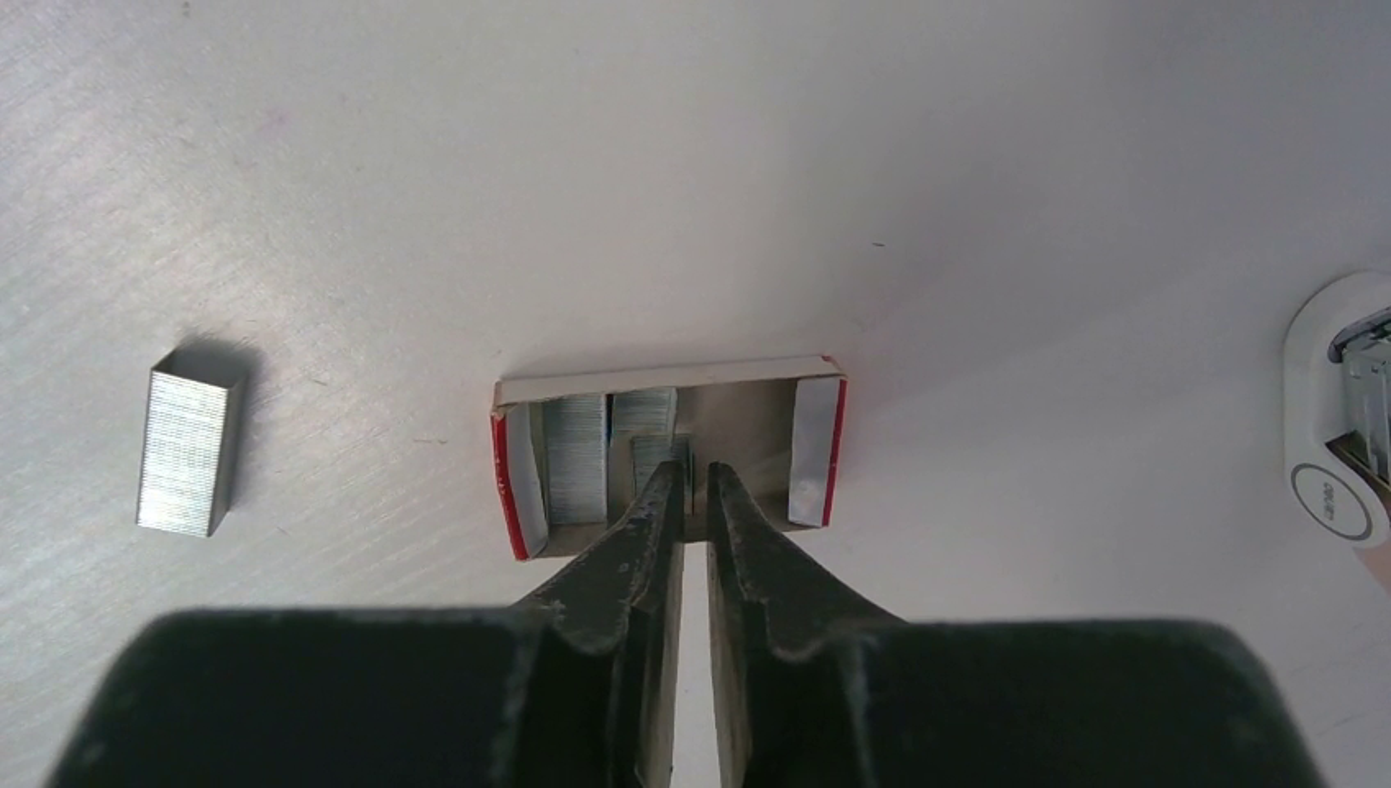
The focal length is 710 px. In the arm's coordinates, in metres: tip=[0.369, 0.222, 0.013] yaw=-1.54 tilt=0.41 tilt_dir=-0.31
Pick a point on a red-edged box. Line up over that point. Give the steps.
Red-edged box: at (755, 417)
Spot straight below the gripper: (690, 465)
Offset right in the image: about 0.012 m
Offset up in the image: about 0.014 m
Image right, in the arm's axes = (cos(yaw), sin(yaw)) = (cos(-1.54), sin(-1.54)) = (0.031, -1.000)
Image up, in the arm's axes = (-sin(yaw), cos(yaw)) = (1.000, 0.031)
Move = offset right * image right + offset up * image up = 0.012 * (0.031, -1.000) + 0.014 * (1.000, 0.031) = (0.014, -0.012) m
New position = tip + move = (0.369, 0.222) + (0.014, -0.012) = (0.383, 0.210) m
Length of the move = sqrt(0.014^2 + (-0.012)^2) = 0.018 m
Lined up before moving (within 0.02 m)? 0.018 < 0.02, so yes
